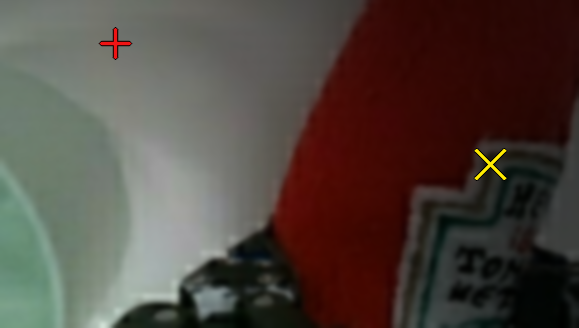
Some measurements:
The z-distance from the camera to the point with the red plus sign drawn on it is 8 inches.
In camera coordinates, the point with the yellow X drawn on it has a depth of 5 inches.
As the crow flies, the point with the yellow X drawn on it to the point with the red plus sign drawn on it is 5 inches.
